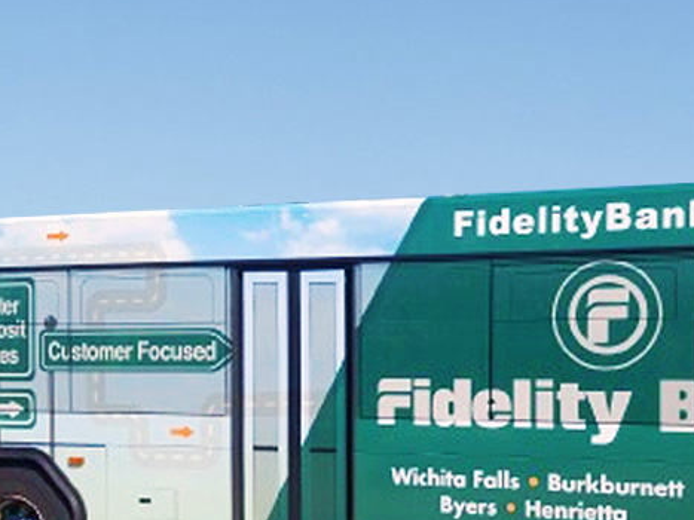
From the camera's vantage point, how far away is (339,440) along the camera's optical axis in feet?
27.8

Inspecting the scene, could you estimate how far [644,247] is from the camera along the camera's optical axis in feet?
25.1

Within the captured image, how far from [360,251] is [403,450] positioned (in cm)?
130

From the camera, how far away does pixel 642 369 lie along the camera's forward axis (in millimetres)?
7601

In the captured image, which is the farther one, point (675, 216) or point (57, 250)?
point (57, 250)

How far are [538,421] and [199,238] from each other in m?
2.66

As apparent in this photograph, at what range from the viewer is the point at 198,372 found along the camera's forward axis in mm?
8978

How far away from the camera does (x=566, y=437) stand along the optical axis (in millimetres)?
7771

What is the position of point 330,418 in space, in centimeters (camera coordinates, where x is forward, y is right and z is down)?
(850, -10, 102)

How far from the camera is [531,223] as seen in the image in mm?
8001

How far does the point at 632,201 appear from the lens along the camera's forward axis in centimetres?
772

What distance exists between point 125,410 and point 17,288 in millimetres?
1262

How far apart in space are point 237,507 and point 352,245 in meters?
1.91

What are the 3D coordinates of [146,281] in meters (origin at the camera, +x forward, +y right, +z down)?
(9.24, -1.36, 0.16)

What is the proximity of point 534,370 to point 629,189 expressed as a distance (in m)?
1.23

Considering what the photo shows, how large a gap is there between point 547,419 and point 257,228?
2.35 meters

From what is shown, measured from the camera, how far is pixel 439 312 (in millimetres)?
8222

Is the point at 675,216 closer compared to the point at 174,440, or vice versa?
the point at 675,216

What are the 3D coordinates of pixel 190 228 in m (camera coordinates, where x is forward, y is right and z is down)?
(9.06, -1.03, -0.21)

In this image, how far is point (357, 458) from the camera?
331 inches

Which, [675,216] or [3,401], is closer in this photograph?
[675,216]
